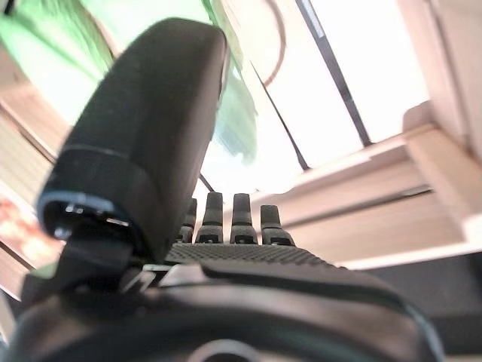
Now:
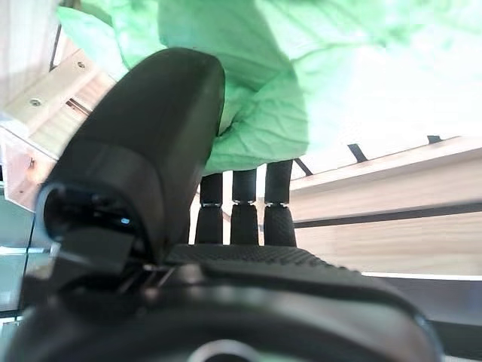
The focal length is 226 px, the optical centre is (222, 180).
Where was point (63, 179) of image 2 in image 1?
on the gripper
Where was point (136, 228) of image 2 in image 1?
on the gripper
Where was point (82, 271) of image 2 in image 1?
on the gripper
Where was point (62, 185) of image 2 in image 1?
on the gripper
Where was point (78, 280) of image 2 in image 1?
on the gripper
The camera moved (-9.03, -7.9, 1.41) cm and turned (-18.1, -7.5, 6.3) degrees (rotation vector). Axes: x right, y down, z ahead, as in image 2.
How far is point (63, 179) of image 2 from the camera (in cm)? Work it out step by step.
In image 1: it moves with the camera, so can't triangulate
Depth ≈ 4.9 cm
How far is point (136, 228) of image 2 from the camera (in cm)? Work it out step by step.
In image 1: it moves with the camera, so can't triangulate
Depth ≈ 5.4 cm
